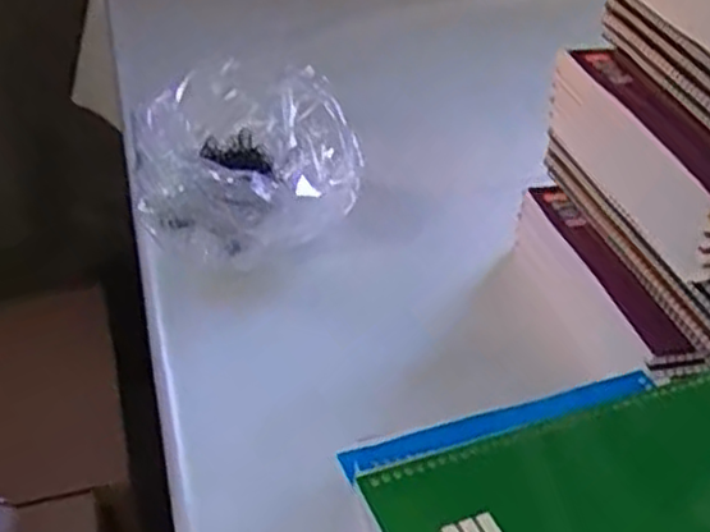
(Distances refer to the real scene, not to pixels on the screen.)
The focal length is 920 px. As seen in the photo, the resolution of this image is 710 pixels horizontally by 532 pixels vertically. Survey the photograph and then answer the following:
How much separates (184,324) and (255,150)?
7.04 inches

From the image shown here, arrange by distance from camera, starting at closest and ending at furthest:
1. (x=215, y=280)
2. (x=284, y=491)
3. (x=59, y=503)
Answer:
(x=284, y=491) → (x=215, y=280) → (x=59, y=503)

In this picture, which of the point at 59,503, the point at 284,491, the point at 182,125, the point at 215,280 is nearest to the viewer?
the point at 284,491

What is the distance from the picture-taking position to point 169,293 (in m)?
0.679

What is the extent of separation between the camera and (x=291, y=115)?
744 millimetres

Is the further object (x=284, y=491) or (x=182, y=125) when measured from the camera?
(x=182, y=125)

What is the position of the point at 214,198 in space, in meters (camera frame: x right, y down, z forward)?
(-0.106, -0.051, 0.692)

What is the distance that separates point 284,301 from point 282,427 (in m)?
0.178

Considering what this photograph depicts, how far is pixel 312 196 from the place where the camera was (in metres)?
0.696

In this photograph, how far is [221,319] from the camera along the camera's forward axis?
0.710m

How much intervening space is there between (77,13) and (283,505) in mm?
804

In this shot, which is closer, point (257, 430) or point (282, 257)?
point (257, 430)

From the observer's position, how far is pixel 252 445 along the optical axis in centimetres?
56.5

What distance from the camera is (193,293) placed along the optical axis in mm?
691

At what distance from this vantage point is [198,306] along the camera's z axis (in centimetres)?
69.6

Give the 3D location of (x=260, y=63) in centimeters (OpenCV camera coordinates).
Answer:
(-8.3, -17.9, 80.8)

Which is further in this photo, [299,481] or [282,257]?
[282,257]

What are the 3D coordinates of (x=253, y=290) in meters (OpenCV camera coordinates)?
(-0.079, 0.020, 0.719)

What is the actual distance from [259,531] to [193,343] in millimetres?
213

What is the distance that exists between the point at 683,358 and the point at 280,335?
306 millimetres

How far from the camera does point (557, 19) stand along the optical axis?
1.181 metres

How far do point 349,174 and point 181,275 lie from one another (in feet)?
0.514

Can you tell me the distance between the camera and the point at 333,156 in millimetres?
716
